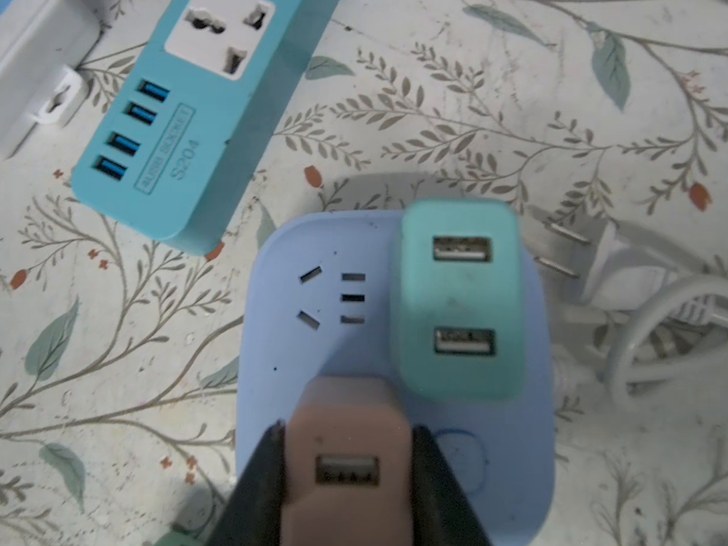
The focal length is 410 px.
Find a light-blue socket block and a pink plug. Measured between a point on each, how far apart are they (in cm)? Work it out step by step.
Light-blue socket block: at (330, 303), depth ~ 13.1 cm
Pink plug: at (345, 465), depth ~ 7.9 cm
Difference in the image plane ~ 2.0 cm
Depth difference = 13.1 - 7.9 = 5.2 cm
Straight-line distance = sqrt(difference in the image plane**2 + depth difference**2) = sqrt(2.0**2 + 5.2**2) = 5.6 cm
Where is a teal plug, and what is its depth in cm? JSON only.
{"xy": [459, 303], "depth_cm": 8.5}
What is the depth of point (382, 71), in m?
0.18
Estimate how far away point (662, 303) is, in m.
0.14
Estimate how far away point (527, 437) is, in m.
0.12
